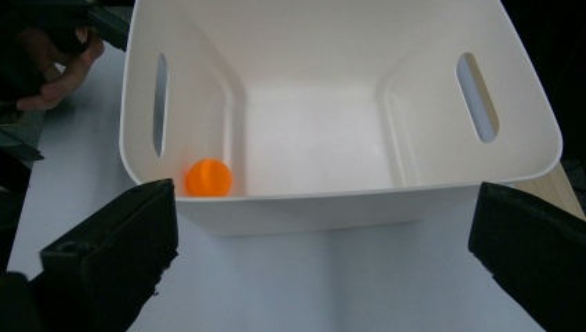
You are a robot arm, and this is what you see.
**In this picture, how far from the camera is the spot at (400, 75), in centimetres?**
34.0

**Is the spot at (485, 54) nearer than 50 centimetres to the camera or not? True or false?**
True.

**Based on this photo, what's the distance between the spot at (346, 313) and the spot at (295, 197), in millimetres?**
174

